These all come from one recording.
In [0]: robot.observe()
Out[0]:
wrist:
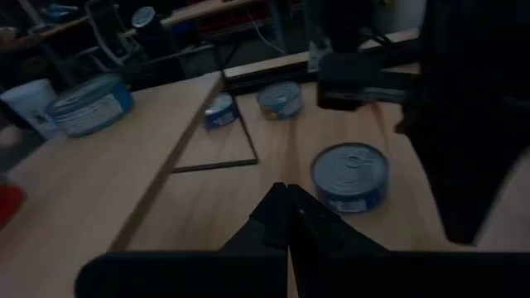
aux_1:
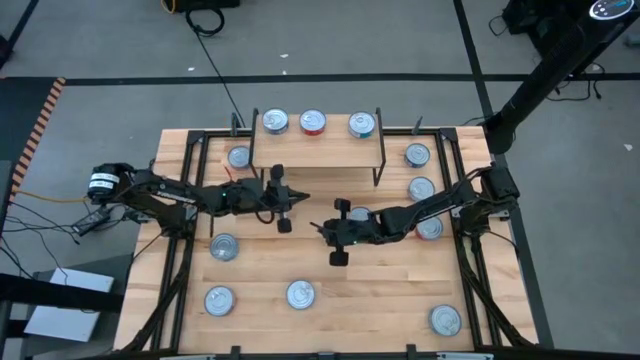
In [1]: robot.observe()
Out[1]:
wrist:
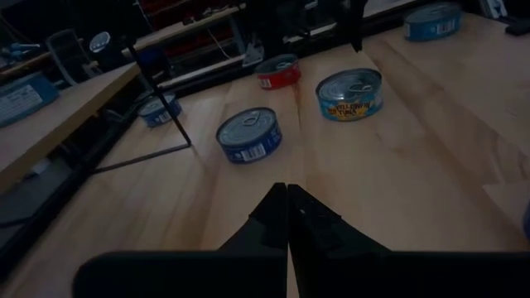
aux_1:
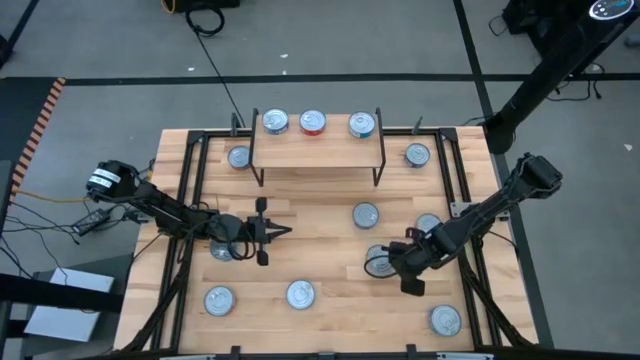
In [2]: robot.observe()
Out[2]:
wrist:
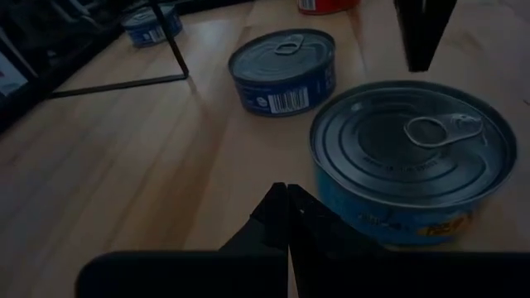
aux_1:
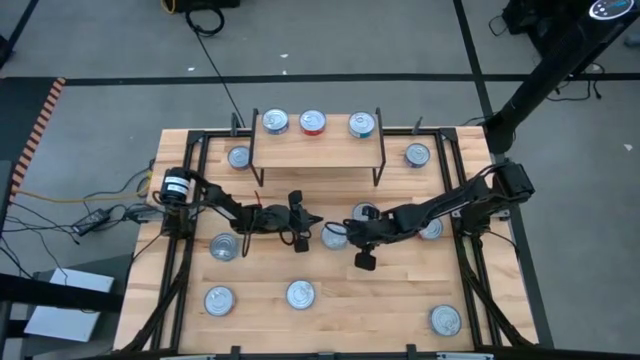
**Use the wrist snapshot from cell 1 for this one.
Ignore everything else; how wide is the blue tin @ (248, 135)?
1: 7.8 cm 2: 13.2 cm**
1: 7.8 cm

